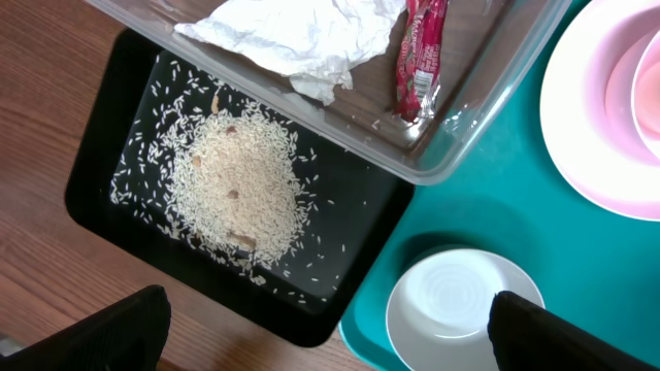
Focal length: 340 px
If you stretched a string from the spot at pixel (537, 199) straight to the spot at pixel (96, 68), how long would it be?
a: 76.6 cm
b: 23.0 cm
c: 12.6 cm
d: 42.0 cm
Answer:
d: 42.0 cm
which of the spot at pixel (337, 20) and the spot at pixel (583, 283) does the camera see from farther away
a: the spot at pixel (583, 283)
b: the spot at pixel (337, 20)
Answer:
a: the spot at pixel (583, 283)
Relative to the spot at pixel (528, 317), how far back does the spot at pixel (96, 68) sit?
a: 12.6 cm
b: 23.7 cm
Answer:
b: 23.7 cm
Of the two, the spot at pixel (537, 199) and the spot at pixel (177, 339), which one is farther back?
a: the spot at pixel (537, 199)
b: the spot at pixel (177, 339)
Answer:
b: the spot at pixel (177, 339)
From where this photo was taken, how far away is the spot at pixel (186, 125)?
a: 31.6 cm
b: 49.8 cm
c: 78.5 cm
Answer:
a: 31.6 cm
